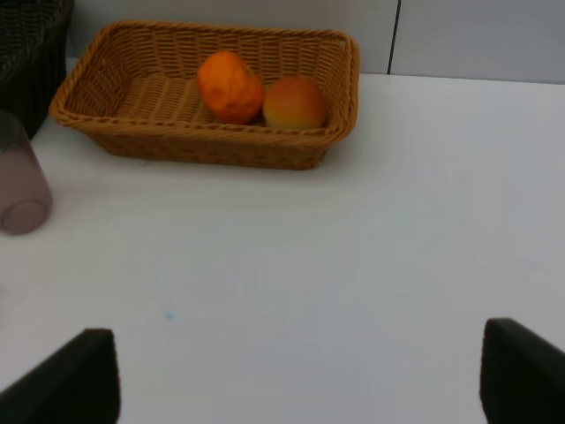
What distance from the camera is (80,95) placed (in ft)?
1.796

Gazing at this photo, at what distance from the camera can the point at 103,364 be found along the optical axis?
0.121 meters

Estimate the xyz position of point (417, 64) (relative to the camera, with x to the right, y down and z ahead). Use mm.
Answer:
(163, -181, 643)

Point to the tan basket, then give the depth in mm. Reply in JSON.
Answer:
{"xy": [202, 146], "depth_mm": 515}

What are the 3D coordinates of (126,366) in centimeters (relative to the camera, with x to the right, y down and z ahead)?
(-11.6, 11.3, 40.2)

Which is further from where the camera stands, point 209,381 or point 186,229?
point 186,229

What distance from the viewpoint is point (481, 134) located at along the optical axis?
22.75 inches

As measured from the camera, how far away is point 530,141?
56.8 centimetres

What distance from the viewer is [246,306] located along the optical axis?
0.435 m

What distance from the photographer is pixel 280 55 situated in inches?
24.18

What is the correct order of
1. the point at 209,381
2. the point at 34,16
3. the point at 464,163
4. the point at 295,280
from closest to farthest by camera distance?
the point at 209,381, the point at 295,280, the point at 464,163, the point at 34,16

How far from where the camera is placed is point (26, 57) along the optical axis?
0.529m

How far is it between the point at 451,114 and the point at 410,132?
0.060 meters

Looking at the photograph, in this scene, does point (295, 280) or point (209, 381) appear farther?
point (295, 280)

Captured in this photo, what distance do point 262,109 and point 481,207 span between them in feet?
0.775

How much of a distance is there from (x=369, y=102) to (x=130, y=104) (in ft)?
0.905

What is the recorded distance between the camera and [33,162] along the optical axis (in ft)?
1.557

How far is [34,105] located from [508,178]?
0.496m
